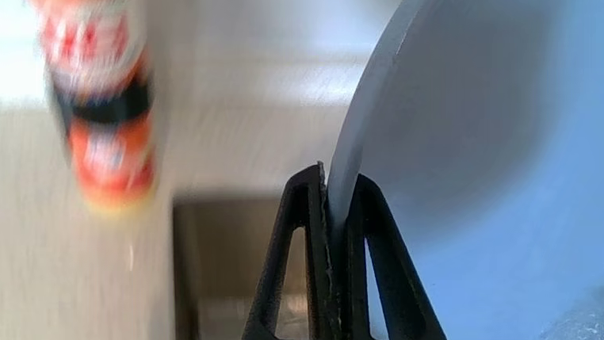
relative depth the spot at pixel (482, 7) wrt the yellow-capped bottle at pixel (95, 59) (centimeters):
-13.2
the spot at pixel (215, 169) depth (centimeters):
38.6
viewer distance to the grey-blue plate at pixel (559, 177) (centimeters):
17.8
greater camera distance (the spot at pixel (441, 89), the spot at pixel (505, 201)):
spot at pixel (505, 201)
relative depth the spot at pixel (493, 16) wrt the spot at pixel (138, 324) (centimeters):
-18.0
